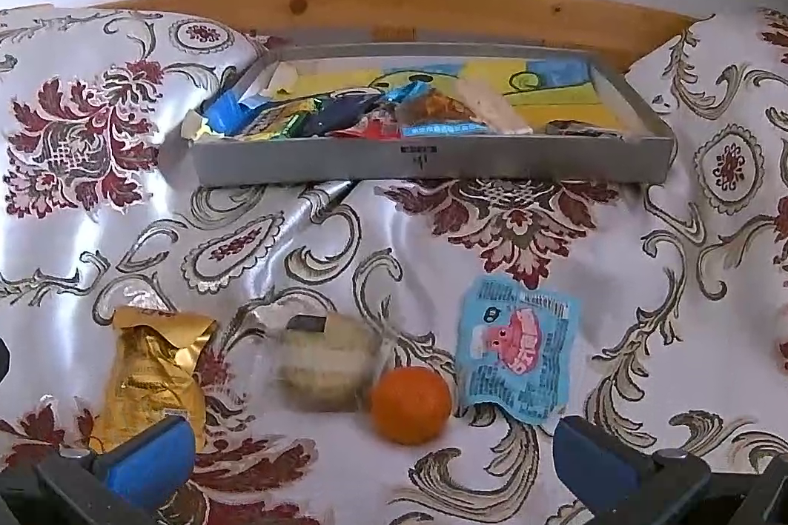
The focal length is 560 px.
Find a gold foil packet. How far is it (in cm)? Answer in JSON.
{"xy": [156, 369], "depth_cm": 27.9}
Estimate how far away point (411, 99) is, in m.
0.372
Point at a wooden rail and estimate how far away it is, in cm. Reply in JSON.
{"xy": [405, 2], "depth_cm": 54.8}
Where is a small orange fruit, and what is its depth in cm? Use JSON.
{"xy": [411, 403], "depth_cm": 25.0}
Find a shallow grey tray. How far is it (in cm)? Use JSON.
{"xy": [428, 163], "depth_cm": 37.0}
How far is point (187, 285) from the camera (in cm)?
32.0
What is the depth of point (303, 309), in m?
0.301
